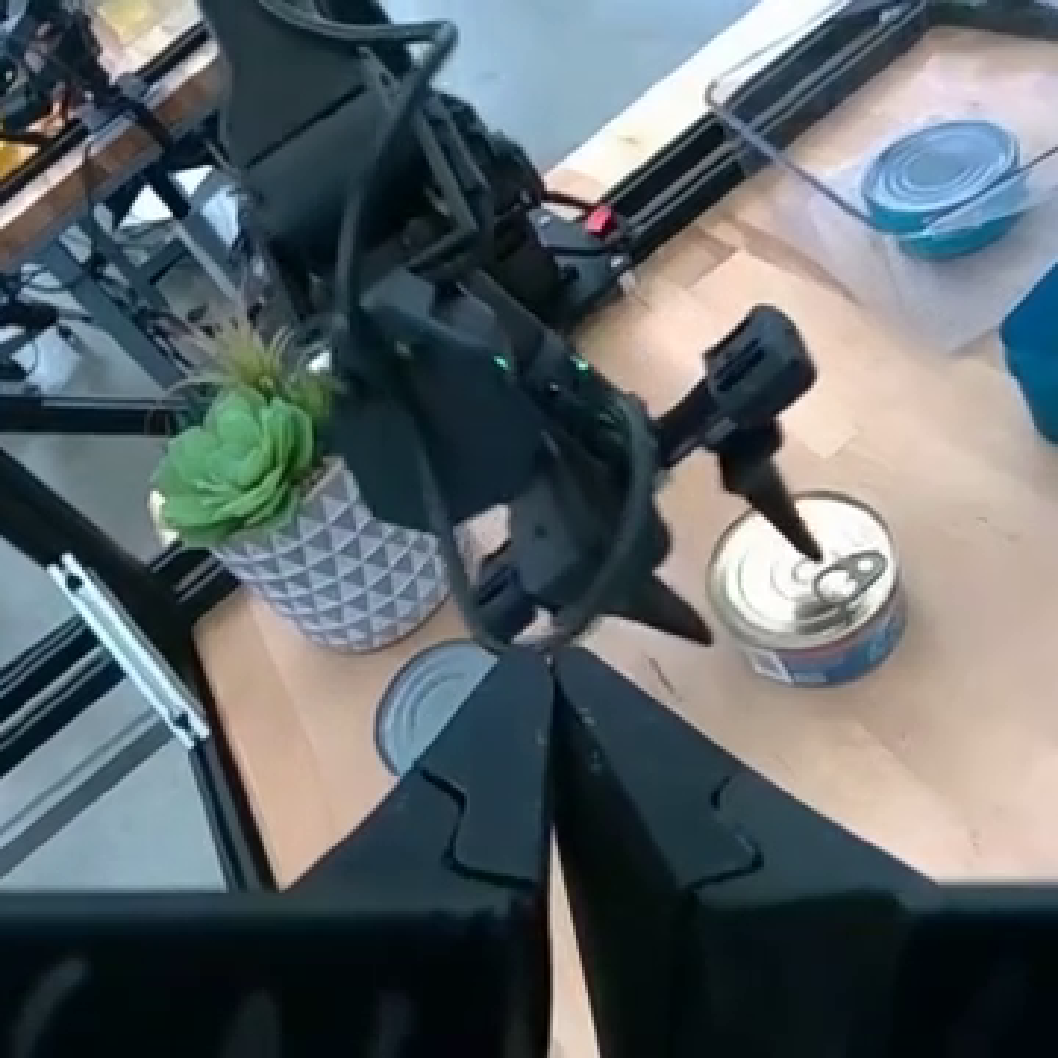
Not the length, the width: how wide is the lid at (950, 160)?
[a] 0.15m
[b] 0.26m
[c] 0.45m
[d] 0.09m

d

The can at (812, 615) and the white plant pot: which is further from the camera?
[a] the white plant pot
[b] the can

a

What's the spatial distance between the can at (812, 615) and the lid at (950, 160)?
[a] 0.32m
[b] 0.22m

a

